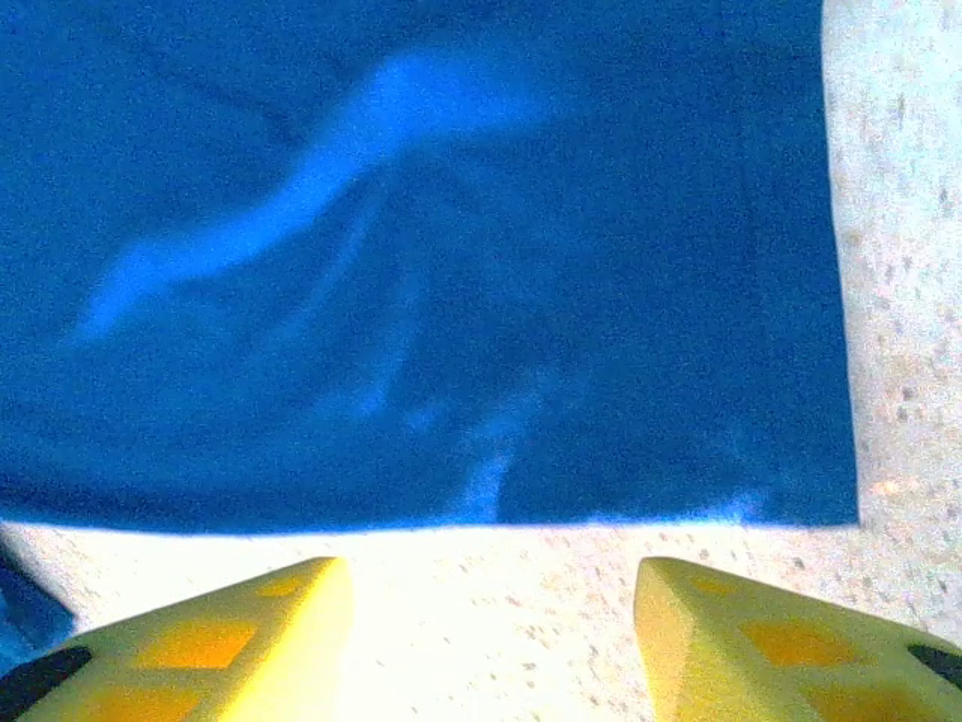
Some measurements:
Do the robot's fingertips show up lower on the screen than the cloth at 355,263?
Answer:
yes
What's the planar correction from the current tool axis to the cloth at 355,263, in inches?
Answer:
1.7 inches to the left, 0.8 inches up
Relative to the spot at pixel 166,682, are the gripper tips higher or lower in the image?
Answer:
higher
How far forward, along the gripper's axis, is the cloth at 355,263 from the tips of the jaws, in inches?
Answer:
4.4 inches
